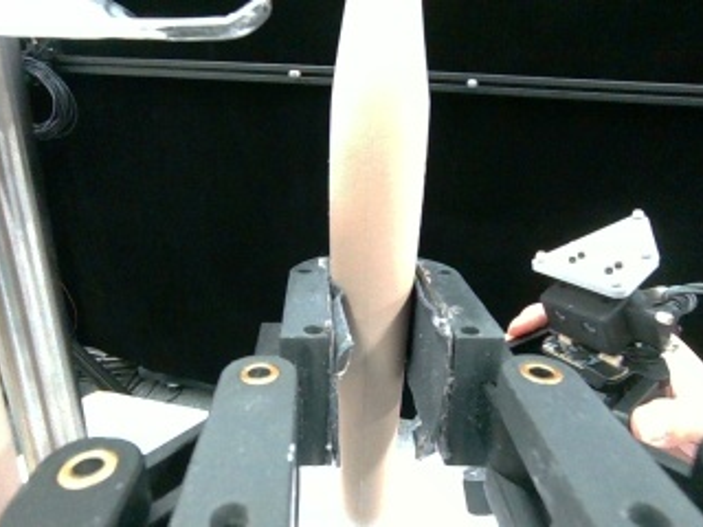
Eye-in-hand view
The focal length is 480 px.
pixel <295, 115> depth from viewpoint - 1.04 m
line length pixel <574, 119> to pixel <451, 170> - 0.25 m
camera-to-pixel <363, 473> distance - 0.12 m
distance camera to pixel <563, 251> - 0.26 m
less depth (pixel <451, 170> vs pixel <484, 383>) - Pixel <484, 383>
